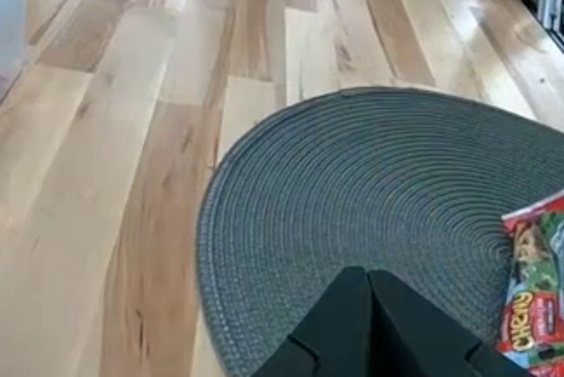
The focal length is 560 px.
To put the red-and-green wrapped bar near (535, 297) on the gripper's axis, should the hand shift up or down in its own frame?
Down.
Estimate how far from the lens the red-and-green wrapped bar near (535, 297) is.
27.7 centimetres.
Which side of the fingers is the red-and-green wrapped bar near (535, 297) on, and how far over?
Right: 9.3 centimetres.
